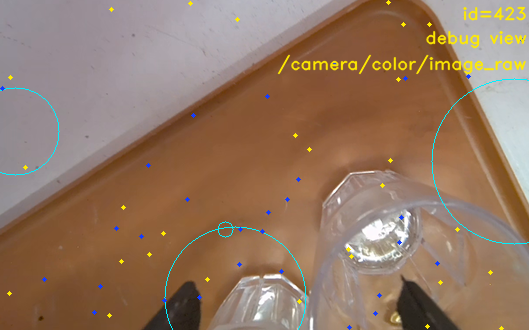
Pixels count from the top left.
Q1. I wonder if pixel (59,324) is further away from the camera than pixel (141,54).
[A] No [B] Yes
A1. [B] Yes

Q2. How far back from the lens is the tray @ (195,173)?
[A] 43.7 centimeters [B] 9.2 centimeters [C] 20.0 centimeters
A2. [C] 20.0 centimeters

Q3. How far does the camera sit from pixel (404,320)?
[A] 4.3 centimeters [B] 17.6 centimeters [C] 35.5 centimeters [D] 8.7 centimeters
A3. [D] 8.7 centimeters

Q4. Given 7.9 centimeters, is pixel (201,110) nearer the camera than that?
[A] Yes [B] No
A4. [B] No

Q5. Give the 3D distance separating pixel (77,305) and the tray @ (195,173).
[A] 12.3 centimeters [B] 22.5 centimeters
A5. [A] 12.3 centimeters

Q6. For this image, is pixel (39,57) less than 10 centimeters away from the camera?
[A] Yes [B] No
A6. [B] No

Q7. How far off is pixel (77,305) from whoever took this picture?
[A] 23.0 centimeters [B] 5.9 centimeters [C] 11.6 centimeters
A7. [A] 23.0 centimeters

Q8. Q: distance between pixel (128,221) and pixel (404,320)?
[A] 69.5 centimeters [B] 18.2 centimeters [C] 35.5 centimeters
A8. [B] 18.2 centimeters

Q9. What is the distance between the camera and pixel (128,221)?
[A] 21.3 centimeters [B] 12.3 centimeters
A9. [A] 21.3 centimeters

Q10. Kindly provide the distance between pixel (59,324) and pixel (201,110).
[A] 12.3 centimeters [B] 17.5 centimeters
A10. [B] 17.5 centimeters

